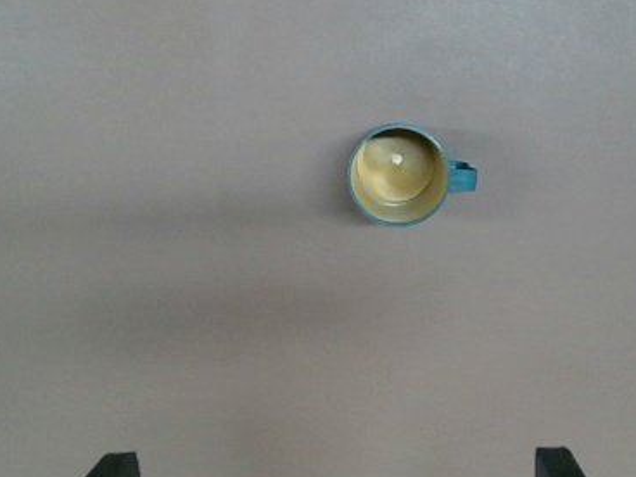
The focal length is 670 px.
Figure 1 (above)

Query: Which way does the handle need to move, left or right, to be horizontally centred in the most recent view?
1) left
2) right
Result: 1) left
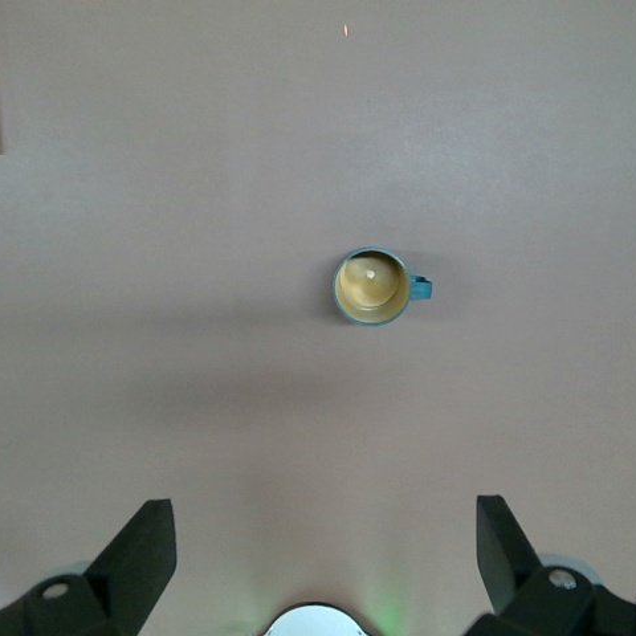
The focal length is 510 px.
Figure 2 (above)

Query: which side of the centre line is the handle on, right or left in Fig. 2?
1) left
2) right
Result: 2) right
